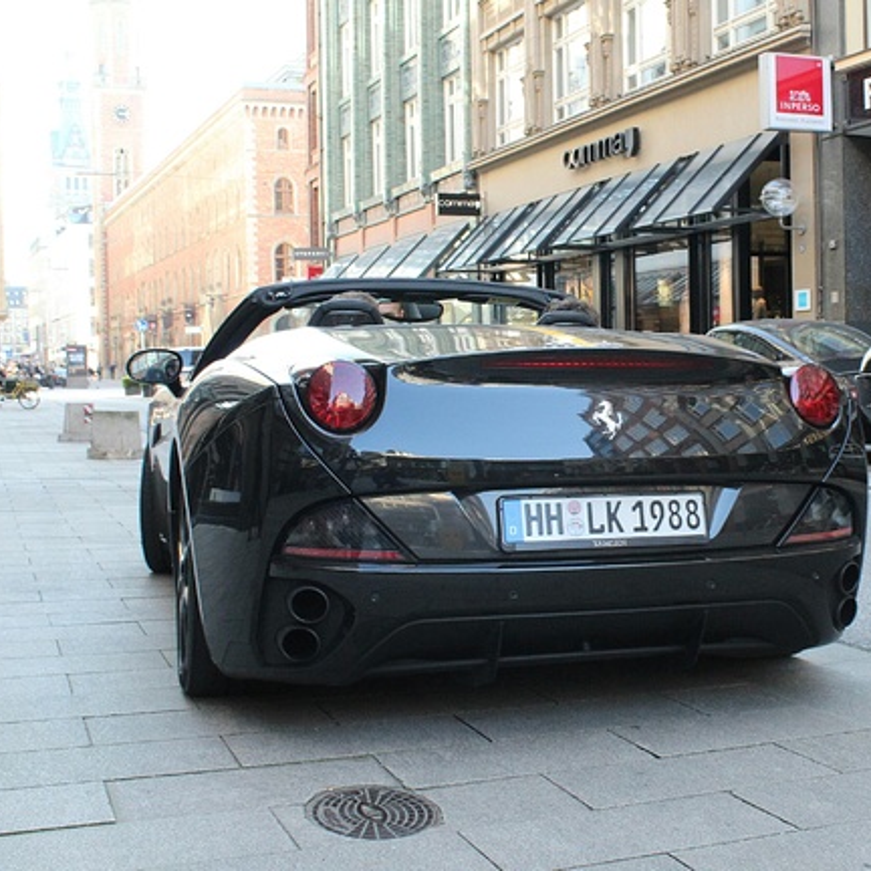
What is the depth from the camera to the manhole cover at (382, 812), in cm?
312.5
